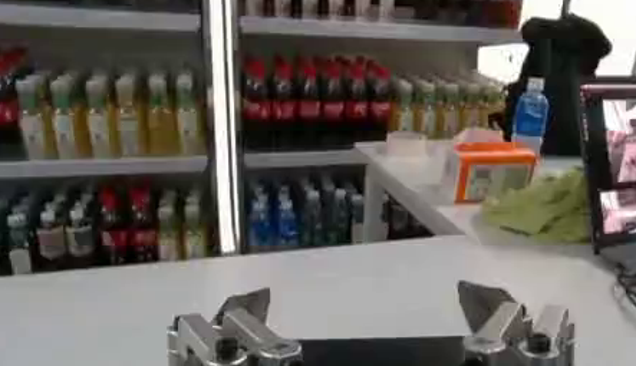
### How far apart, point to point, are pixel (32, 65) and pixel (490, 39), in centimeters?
136.4 centimeters

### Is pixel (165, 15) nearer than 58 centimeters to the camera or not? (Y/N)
N

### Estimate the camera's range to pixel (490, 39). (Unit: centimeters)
144.5 centimeters

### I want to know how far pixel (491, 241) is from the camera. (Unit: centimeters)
66.9 centimeters

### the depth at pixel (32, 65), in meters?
1.448 meters

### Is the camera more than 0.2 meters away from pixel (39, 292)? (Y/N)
Y

